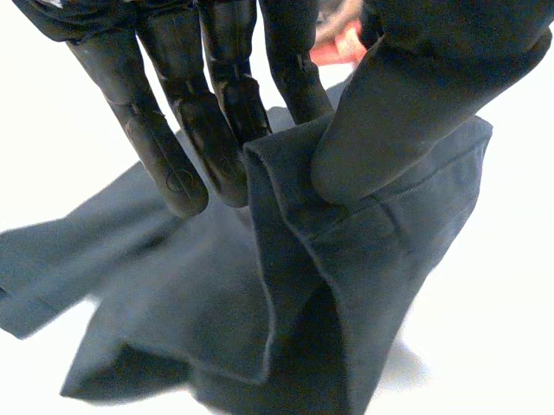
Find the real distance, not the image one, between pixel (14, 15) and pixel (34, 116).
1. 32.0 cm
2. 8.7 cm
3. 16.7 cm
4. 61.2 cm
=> 3. 16.7 cm
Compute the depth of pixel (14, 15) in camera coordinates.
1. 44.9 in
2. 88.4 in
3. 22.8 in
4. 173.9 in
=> 3. 22.8 in
